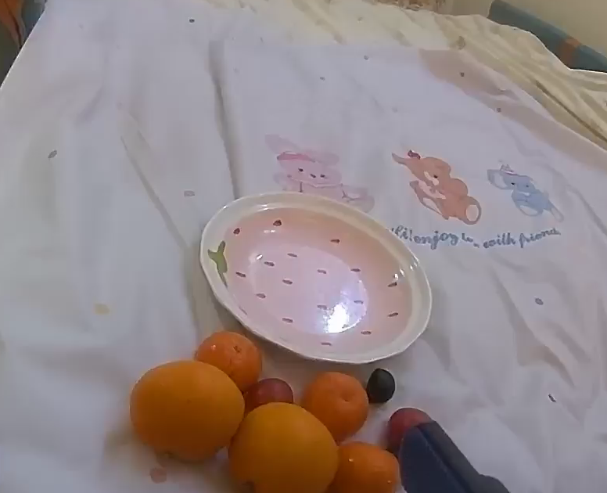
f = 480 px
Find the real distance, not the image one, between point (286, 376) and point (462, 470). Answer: 24.5 centimeters
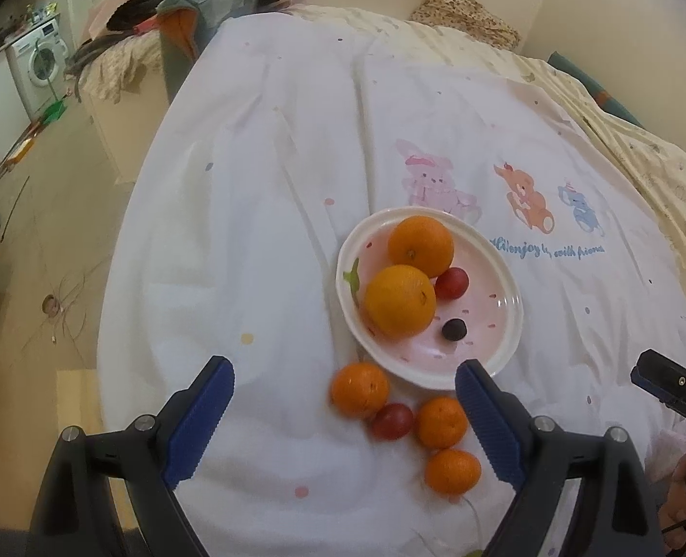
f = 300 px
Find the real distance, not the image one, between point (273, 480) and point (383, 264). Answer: 21.7 centimeters
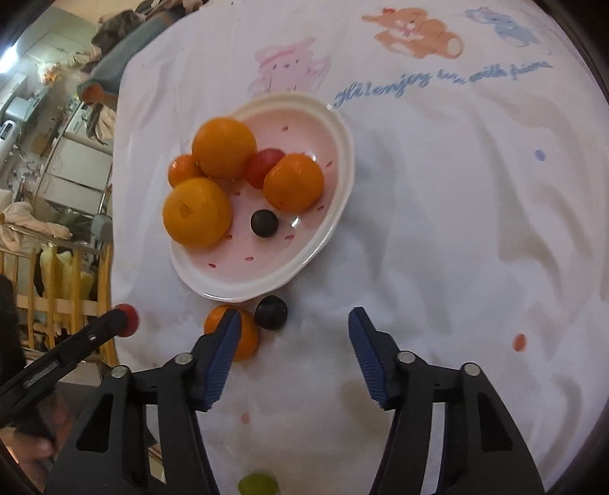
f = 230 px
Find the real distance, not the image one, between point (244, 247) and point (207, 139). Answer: 10.1 centimeters
